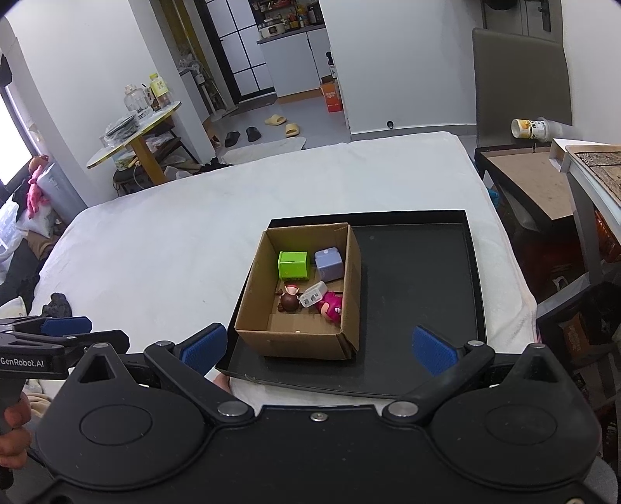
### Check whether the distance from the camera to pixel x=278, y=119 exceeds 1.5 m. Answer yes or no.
yes

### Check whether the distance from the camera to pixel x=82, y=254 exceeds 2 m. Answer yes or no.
no

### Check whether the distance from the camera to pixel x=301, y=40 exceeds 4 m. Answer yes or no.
no

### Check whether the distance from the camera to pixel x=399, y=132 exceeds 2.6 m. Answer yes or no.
no

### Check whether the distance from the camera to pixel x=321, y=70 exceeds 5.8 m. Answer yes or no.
no

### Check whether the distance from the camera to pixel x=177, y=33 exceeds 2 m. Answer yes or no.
yes

